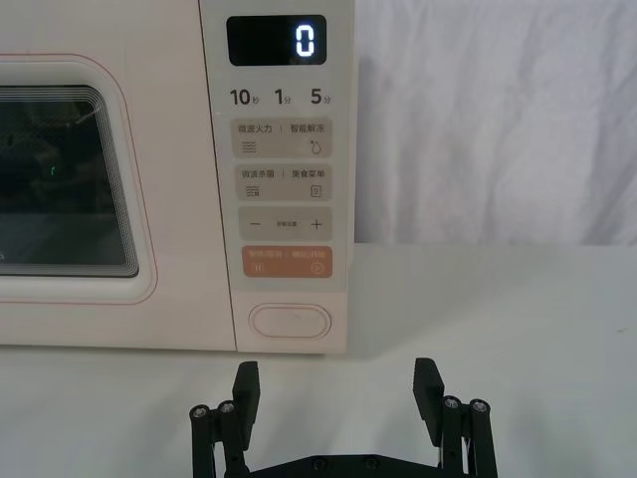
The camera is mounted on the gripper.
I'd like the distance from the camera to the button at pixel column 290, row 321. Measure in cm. 27.6 cm
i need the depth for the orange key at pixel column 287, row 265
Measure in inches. 10.2 in
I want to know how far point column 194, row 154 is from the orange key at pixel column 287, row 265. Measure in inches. 3.5 in
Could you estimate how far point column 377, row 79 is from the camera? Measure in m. 0.508 m
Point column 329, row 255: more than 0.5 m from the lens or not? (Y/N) N
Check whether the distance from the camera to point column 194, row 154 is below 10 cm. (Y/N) N
